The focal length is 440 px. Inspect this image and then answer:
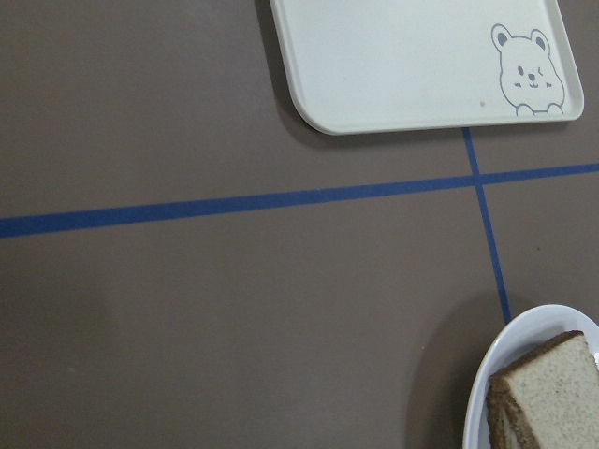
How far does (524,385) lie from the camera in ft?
1.05

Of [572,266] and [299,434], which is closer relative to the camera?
[299,434]

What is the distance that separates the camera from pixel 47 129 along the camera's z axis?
235 millimetres

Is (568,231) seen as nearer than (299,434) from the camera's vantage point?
No

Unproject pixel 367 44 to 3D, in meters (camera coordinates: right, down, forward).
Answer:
(0.055, -0.149, 0.356)

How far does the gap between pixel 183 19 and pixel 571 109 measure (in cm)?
43.2

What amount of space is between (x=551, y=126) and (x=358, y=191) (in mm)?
281

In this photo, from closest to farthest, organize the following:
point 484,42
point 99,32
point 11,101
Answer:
point 11,101
point 99,32
point 484,42

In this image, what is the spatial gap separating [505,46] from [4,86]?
0.45 m

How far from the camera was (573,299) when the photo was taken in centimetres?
43.8

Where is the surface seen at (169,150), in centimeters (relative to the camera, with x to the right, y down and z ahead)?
(-7.9, -4.7, 26.5)

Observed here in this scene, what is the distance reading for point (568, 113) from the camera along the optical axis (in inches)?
19.09

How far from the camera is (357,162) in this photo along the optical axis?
333 mm

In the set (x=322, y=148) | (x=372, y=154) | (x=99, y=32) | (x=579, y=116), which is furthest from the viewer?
(x=579, y=116)

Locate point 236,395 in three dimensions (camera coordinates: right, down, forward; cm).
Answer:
(-3.8, 10.0, 25.9)

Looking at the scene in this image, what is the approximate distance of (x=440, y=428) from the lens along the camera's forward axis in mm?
329

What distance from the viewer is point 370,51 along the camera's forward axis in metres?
0.36

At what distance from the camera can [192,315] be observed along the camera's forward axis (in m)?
0.26

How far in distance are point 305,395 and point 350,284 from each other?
3.18 inches

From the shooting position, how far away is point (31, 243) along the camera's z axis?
222mm

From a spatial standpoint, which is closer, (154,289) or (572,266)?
(154,289)

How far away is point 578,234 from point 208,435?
42.5cm

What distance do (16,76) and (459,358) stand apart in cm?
35.7
